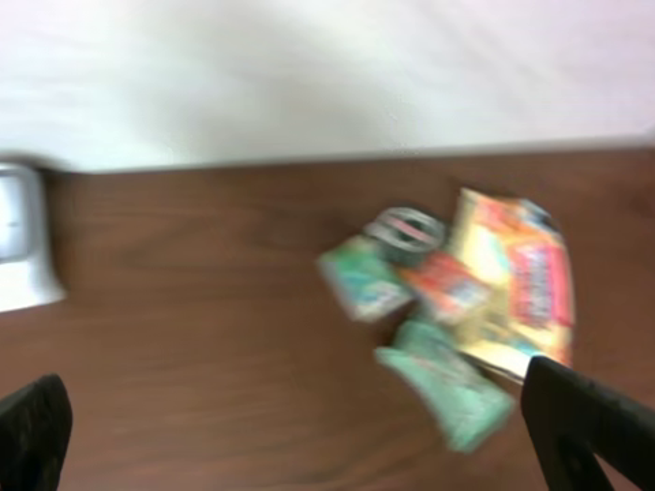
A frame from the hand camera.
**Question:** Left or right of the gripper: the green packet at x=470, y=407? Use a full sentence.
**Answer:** To line up with the green packet at x=470, y=407, the gripper must shift right.

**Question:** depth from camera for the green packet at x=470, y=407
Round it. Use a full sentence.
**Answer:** The estimated depth of the green packet at x=470, y=407 from the camera is 40 centimeters.

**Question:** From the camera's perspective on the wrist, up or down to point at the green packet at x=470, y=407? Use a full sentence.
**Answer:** Aiming the end effector at the green packet at x=470, y=407 requires, in the camera image, a move down.

